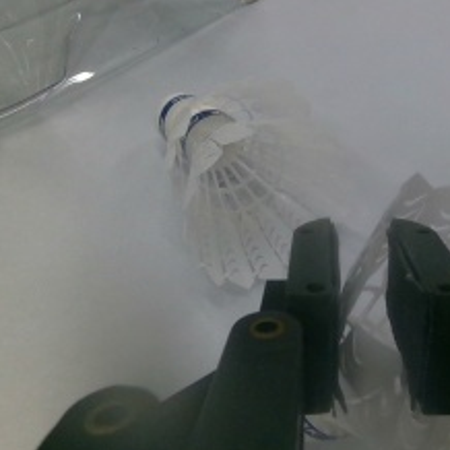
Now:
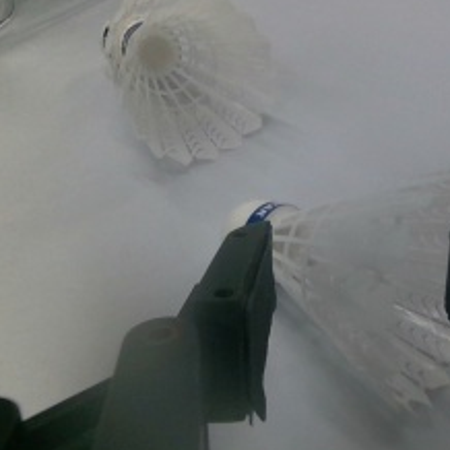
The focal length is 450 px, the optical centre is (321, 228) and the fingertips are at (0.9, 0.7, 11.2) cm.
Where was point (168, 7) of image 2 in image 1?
[240, 98]
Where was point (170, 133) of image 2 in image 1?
[231, 245]
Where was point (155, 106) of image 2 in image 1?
[215, 209]
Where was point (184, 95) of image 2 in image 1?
[246, 194]
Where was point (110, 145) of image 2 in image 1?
[164, 249]
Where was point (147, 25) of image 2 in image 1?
[216, 117]
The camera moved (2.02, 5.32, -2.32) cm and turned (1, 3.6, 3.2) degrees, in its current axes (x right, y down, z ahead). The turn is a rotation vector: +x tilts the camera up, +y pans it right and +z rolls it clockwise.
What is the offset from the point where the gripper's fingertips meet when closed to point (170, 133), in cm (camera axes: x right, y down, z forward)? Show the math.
Same point in image 1: (231, 245)
Lens distortion: small
With the camera's turn undone = (231, 245) rotated by (-1, -3.6, -3.2) degrees = (202, 259)
Shift in y = 259 − 133 = 126 px
Pixels from centre = 259 − 228 = 31 px
Depth = (focal length × move down − pixels from centre × move ahead) / shift = (450 × 5.32 − 31 × (-2.32)) / 126 = (2394 − (-71.92)) / 126 = 2465.92 / 126 = 19.6 cm
Right of the camera = (x − centre x) × depth / focal length = (170 − 321) × 19.6 / 450 = -6.6 cm
Down from the camera = (y − centre y) × depth / focal length = (133 − 228) × 19.6 / 450 = -4.1 cm
From the fingertips = (right, down, depth) − fingertips = (-6.6, -4.1, 19.6) − (0.9, 0.7, 11.2) = (-7.5, -4.8, 8.4) cm
Is that point where the fingertips would close? no
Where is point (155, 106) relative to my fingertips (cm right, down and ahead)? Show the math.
Same point in image 1: (215, 209)
Lens distortion: small
With the camera's turn undone = (215, 209) rotated by (-1, -3.6, -3.2) degrees = (184, 223)
Shift in y = 223 − 106 = 117 px
Pixels from centre = 223 − 228 = -5 px
Depth = (focal length × move down − pixels from centre × move ahead) / shift = (450 × 5.32 − (-5) × (-2.32)) / 117 = (2394 − 11.6) / 117 = 2382.4 / 117 = 20.4 cm
Right of the camera = (x − centre x) × depth / focal length = (155 − 321) × 20.4 / 450 = -7.5 cm
Down from the camera = (y − centre y) × depth / focal length = (106 − 228) × 20.4 / 450 = -5.5 cm
From the fingertips = (right, down, depth) − fingertips = (-7.5, -5.5, 20.4) − (0.9, 0.7, 11.2) = (-8.4, -6.2, 9.2) cm
Is that point where the fingertips would close? no
